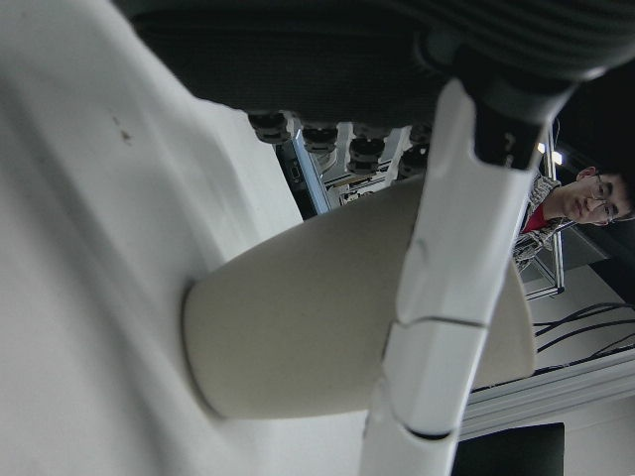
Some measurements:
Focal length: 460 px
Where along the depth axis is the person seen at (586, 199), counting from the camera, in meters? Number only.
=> 1.41
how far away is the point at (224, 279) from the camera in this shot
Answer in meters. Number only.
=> 0.16
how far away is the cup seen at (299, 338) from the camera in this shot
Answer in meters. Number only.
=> 0.14
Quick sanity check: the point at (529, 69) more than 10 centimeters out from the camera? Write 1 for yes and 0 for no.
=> 0
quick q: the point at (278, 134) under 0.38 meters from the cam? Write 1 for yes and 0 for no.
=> 1
